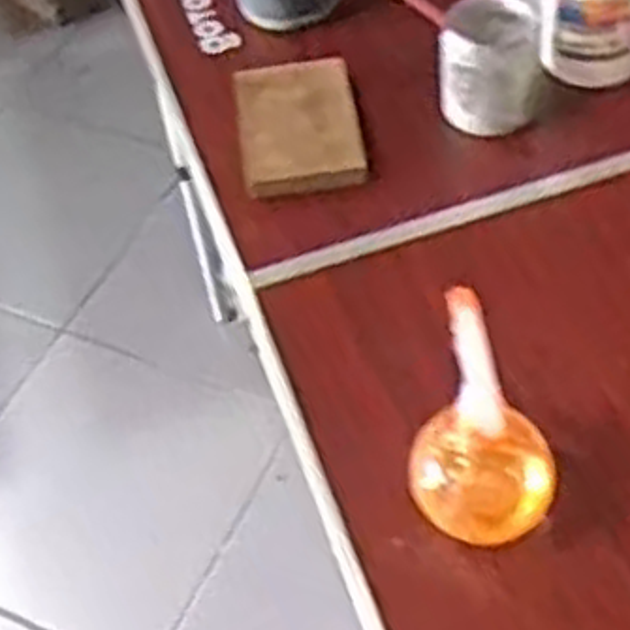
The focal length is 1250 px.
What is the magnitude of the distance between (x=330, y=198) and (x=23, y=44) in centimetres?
132.3

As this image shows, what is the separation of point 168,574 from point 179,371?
0.28m

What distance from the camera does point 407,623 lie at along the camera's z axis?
0.82 meters

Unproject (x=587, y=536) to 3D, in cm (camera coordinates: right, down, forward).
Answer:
(17.9, 14.4, 83.3)

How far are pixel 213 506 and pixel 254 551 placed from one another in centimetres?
16.9

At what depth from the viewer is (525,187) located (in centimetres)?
105.0

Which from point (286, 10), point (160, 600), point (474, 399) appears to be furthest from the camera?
point (160, 600)

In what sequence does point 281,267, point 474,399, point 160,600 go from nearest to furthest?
1. point 474,399
2. point 281,267
3. point 160,600

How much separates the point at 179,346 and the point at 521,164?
2.761 ft

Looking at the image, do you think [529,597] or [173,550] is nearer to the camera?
[529,597]

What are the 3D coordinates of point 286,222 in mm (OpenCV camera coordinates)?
(-24, -78, 1055)

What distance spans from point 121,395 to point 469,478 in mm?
1053

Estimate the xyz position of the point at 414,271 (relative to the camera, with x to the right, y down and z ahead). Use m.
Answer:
(0.080, -0.035, 1.001)

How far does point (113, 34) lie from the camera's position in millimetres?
2100

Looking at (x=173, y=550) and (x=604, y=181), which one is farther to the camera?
(x=173, y=550)

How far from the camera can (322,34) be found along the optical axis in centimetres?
122.5

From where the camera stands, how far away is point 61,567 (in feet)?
5.82

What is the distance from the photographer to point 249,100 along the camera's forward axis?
113.2 cm

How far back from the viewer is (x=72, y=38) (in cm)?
215.4

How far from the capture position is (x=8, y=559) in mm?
1800

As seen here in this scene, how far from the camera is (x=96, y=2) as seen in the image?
2.46 metres

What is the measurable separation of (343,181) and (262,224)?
0.08 m

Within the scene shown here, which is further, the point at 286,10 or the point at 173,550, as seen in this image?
the point at 173,550
